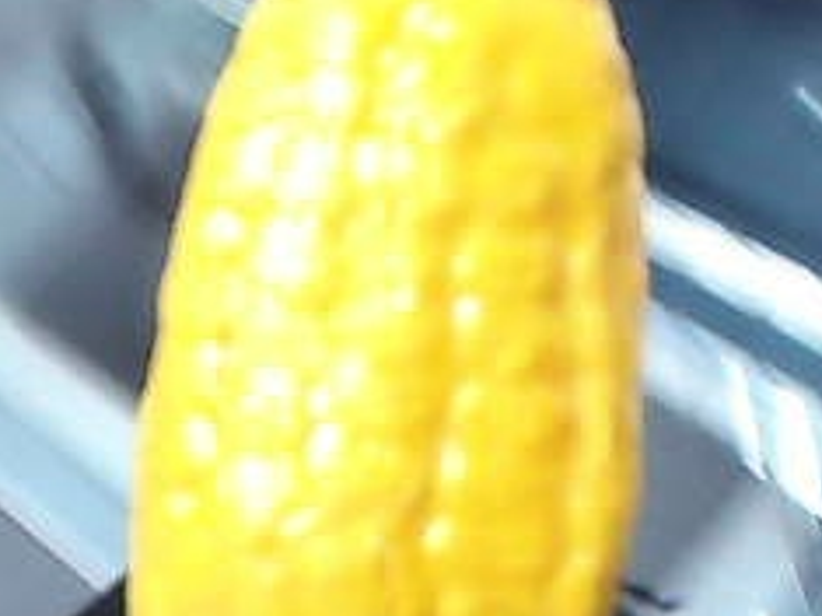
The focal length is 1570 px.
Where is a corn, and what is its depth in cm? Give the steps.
Location: (386, 467)
Endpoints: (138, 500), (627, 530)
Apparent span = √((627 − 138)² + (530 − 500)²) = 490 px
Real span ≈ 3.2 cm
Distance = focal length × real span ÷ apparent span = 1570 × 3.2 ÷ 490 = 10.3 cm
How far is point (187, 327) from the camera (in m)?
0.102
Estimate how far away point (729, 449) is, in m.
0.441
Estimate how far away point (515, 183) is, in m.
0.098
